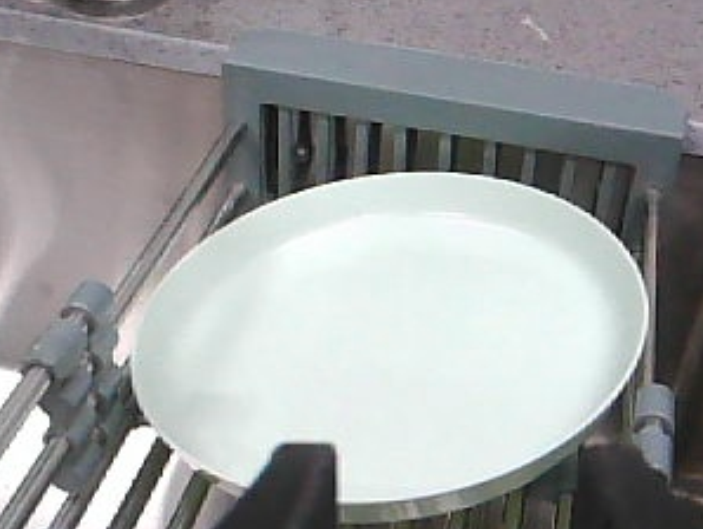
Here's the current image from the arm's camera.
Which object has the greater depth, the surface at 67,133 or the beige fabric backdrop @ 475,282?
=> This photo doesn't show any beige fabric backdrop.
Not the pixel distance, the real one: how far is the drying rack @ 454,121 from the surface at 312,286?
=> It comes to 91 mm.
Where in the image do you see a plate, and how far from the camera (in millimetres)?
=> 395,324, 442 mm
